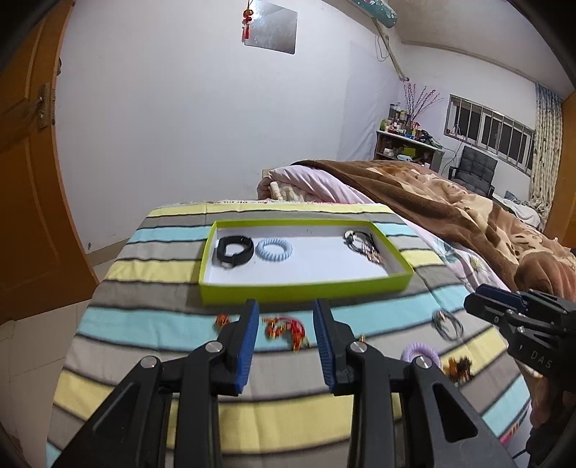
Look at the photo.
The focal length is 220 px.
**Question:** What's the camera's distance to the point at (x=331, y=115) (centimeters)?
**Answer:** Roughly 159.0 cm.

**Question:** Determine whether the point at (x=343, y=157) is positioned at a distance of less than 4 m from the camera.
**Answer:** Yes.

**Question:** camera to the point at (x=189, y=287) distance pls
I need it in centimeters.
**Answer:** Roughly 26.2 cm.

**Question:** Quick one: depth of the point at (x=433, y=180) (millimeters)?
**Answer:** Roughly 1012 mm.

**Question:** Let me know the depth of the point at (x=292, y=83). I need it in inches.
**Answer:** Roughly 48.2 in.

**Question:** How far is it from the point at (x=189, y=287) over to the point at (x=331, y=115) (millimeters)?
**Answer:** Roughly 1835 mm.

